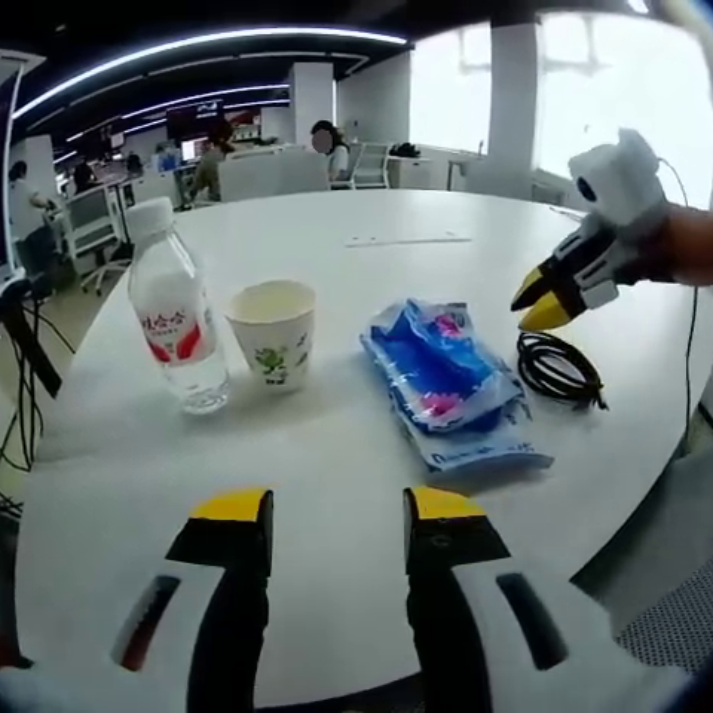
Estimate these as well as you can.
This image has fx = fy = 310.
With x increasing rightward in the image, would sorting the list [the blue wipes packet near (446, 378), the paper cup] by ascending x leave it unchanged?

no

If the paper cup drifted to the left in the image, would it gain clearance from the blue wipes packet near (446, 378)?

yes

